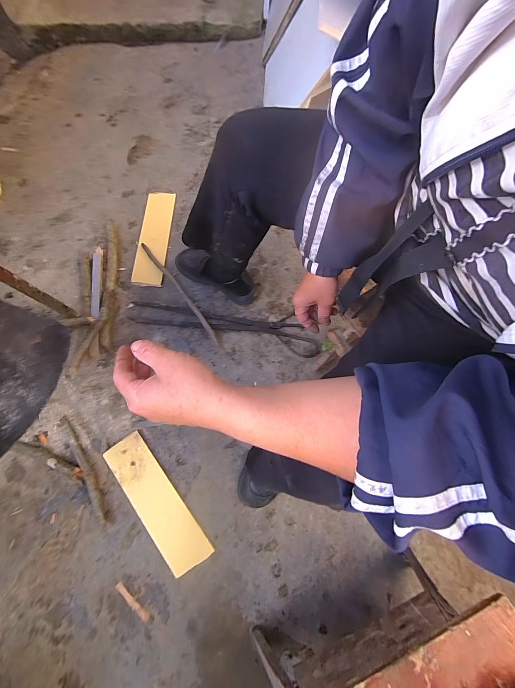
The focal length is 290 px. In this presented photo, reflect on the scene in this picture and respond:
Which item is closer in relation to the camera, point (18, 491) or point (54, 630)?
point (54, 630)

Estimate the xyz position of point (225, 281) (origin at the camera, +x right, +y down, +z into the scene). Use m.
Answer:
(-0.079, -0.154, 0.697)

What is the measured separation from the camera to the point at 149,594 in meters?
0.561

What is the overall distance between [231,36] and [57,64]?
716mm

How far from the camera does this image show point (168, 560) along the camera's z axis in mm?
571

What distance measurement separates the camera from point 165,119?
997mm

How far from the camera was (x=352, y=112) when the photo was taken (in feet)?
0.898

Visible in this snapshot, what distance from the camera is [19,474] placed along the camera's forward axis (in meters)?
0.622

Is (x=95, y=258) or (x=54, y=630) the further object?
(x=95, y=258)

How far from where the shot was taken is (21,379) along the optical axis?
420 mm

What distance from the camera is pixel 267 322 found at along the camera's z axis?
74.1 cm

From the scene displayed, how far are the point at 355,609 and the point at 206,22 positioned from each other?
6.108 ft

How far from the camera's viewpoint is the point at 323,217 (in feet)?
1.119

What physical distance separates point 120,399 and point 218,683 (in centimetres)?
55.9

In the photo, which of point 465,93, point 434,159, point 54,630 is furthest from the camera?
point 54,630

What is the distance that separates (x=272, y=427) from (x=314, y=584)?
560 mm

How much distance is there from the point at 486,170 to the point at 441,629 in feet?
1.669

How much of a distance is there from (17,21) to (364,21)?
1.681 metres

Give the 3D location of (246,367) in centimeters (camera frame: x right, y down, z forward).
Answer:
(-2.9, 5.7, 70.8)

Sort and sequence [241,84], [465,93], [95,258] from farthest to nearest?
[241,84] → [95,258] → [465,93]

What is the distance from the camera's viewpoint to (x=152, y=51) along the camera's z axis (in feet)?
3.633

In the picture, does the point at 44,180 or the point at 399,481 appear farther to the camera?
the point at 44,180

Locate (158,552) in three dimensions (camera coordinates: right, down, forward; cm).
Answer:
(-20.1, 41.9, 58.3)
